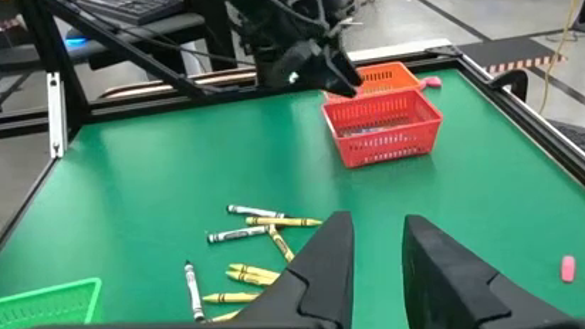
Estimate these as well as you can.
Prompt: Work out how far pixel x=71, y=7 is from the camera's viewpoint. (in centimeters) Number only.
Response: 78.5

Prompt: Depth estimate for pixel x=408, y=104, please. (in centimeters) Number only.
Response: 70.2

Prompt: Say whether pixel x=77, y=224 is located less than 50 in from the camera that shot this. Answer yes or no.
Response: yes

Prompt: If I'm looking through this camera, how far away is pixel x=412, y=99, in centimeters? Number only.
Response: 69.6

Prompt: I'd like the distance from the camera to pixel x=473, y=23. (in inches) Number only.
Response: 129.0

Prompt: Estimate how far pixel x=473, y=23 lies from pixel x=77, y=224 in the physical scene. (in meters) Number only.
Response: 3.310

